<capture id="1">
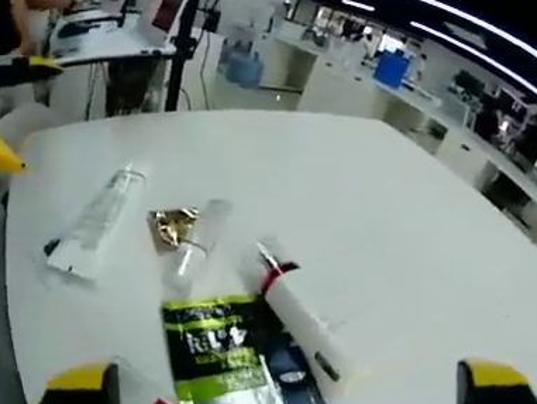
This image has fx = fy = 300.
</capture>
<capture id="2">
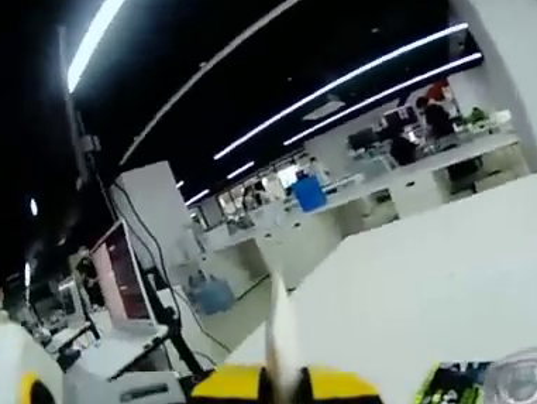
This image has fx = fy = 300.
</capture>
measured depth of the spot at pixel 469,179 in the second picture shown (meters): 2.476
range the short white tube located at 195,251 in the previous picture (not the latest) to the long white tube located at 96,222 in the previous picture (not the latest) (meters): 0.111
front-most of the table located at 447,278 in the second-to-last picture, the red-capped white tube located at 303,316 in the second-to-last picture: red-capped white tube
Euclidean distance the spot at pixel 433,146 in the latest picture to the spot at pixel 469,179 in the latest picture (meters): 0.948
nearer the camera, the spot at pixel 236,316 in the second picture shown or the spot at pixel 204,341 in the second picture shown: spot at pixel 204,341 in the second picture shown
